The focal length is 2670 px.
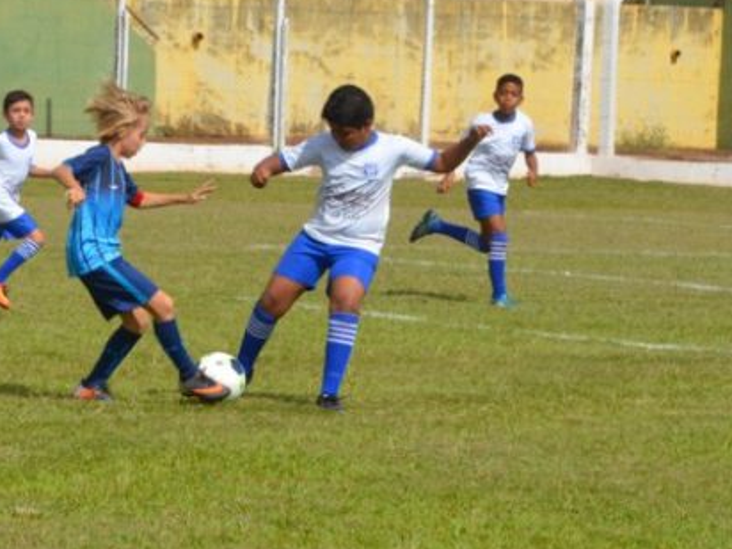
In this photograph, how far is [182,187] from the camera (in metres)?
34.1

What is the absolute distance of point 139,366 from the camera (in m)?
14.6

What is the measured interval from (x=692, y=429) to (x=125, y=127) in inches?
121

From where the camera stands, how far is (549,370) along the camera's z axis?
14948mm

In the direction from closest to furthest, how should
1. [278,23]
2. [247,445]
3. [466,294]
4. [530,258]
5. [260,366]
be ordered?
[247,445], [260,366], [466,294], [530,258], [278,23]

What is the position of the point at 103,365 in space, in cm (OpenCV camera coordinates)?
(-127, 44, 1295)

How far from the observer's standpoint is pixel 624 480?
10.9 meters

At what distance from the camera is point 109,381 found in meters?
13.6

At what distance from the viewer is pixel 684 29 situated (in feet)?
143

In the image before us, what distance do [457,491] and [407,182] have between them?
27678 millimetres

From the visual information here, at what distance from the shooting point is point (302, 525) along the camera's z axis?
9.59 metres

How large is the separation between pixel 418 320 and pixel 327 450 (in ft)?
21.1

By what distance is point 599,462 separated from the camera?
449 inches

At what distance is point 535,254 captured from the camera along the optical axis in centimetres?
2445

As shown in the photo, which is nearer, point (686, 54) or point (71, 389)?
point (71, 389)

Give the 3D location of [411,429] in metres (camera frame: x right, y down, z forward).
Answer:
(0.21, 0.71, 12.28)

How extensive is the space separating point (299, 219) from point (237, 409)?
1619 cm

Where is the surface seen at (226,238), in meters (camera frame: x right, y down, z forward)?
(-1.32, -0.34, 25.28)

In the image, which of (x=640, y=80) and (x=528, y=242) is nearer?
(x=528, y=242)

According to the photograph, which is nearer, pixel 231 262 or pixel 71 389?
pixel 71 389

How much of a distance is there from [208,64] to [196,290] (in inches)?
800

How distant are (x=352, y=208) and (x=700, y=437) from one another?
7.12 ft

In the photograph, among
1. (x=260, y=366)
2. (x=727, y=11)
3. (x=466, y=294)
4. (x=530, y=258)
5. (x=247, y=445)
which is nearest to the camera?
(x=247, y=445)
